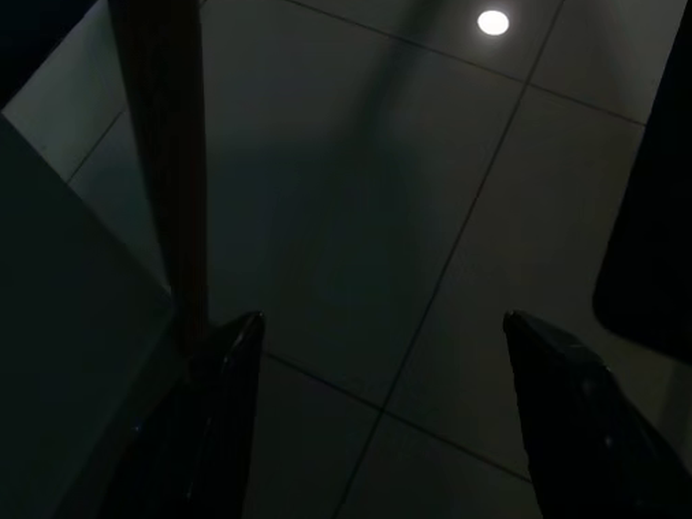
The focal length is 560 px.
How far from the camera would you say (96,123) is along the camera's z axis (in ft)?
3.08

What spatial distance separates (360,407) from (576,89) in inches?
24.78

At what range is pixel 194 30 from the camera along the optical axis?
1.195 feet

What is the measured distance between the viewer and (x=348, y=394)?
0.75 metres

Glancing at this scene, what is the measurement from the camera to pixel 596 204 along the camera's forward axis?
33.01 inches

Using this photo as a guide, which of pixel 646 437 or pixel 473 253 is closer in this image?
pixel 646 437

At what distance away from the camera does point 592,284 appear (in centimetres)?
79.2

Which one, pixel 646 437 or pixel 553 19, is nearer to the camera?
pixel 646 437

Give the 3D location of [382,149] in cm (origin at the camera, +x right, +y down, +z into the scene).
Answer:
(5.9, -17.7, 89.9)

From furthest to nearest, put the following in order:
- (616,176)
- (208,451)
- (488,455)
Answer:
(616,176)
(488,455)
(208,451)

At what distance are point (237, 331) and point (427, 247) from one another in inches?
29.22

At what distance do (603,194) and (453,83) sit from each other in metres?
0.31

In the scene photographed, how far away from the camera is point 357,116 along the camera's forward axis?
92.2 cm

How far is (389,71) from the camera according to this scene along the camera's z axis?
959 millimetres

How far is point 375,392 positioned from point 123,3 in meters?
0.56

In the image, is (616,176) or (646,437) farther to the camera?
(616,176)

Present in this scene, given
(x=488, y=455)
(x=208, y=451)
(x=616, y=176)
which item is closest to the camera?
(x=208, y=451)

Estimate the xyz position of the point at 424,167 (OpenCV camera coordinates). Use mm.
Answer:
(124, -146, 882)

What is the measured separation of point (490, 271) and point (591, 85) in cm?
38.3

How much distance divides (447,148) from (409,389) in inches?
15.41

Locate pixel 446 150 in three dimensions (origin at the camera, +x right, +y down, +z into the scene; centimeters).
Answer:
(16.1, -17.4, 89.2)

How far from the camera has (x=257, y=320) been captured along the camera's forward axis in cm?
11.1

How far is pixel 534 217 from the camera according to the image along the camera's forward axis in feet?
2.75
